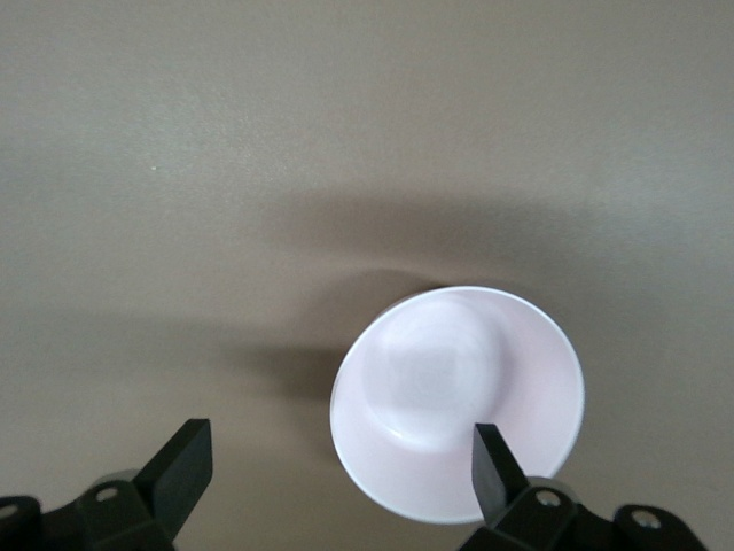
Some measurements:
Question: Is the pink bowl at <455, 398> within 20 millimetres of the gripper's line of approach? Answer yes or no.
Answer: no

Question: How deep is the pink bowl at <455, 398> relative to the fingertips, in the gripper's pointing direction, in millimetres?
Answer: 84 millimetres

